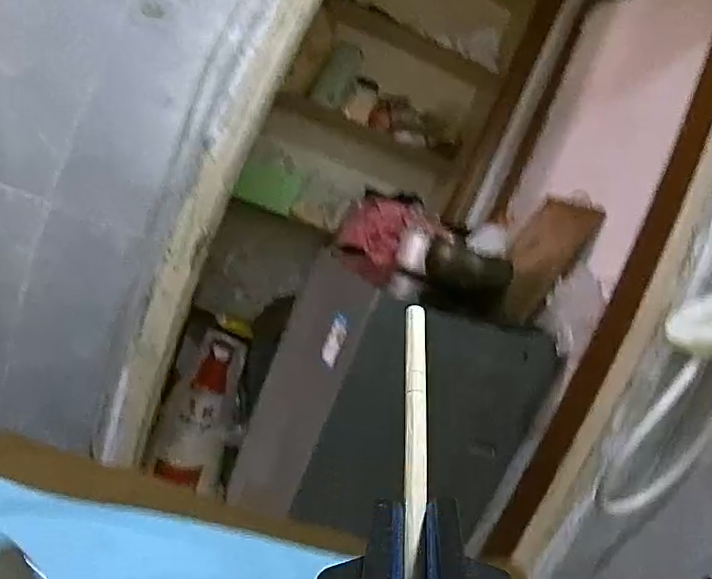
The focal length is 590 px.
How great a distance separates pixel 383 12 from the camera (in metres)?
1.910

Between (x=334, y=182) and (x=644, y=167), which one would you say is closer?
(x=644, y=167)

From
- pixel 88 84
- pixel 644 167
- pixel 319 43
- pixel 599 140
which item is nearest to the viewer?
pixel 88 84

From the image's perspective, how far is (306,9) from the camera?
0.686 meters

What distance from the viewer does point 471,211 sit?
203.7cm

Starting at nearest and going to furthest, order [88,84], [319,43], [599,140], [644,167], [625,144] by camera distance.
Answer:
[88,84] → [644,167] → [625,144] → [599,140] → [319,43]

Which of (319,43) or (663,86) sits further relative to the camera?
(319,43)

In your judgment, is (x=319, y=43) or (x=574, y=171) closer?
(x=574, y=171)

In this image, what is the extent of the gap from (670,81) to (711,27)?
193 mm

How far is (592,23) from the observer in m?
1.782

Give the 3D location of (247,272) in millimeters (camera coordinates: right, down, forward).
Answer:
(-367, -62, 1962)

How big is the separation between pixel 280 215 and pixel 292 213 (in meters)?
0.045

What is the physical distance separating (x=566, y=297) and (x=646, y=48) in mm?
841

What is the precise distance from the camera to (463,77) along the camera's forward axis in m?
2.076

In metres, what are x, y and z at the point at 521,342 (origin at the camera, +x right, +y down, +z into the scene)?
(0.363, 0.113, 1.244)

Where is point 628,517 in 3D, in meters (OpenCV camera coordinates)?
(0.483, 0.397, 0.897)

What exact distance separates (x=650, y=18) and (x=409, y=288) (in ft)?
3.597

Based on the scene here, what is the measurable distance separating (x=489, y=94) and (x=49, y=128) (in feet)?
5.717

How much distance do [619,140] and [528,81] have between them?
0.673 metres

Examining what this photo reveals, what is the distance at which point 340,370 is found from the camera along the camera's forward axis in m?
1.167

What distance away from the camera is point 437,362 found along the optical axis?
118.8cm

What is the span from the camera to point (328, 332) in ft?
4.231

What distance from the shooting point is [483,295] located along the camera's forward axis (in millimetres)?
1361
